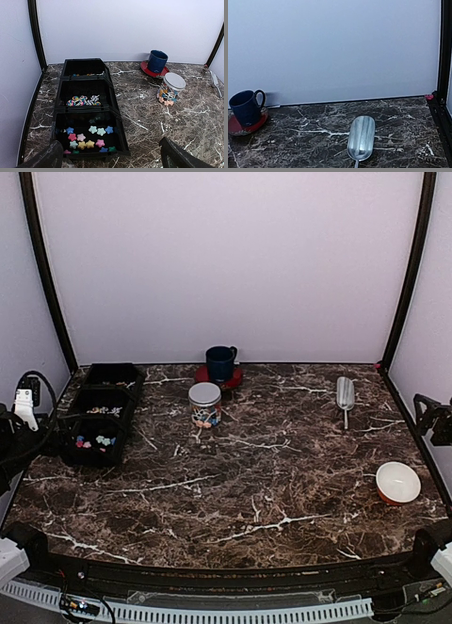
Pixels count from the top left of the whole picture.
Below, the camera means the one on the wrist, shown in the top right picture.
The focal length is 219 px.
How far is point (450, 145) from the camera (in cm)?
50.5
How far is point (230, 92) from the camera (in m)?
0.72
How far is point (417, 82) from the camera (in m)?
0.69
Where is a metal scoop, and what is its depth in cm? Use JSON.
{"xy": [360, 138], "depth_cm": 48.5}
